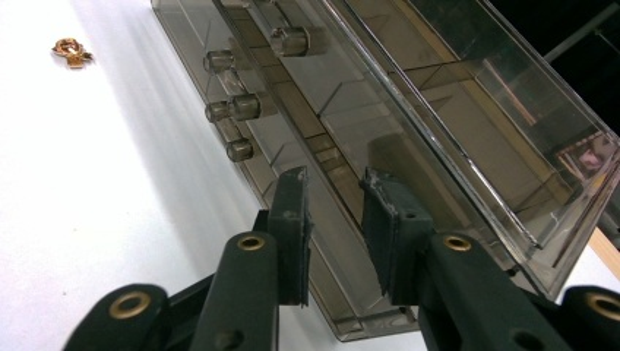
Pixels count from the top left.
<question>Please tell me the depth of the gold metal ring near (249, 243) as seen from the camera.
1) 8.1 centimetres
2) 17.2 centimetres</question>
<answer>1)</answer>
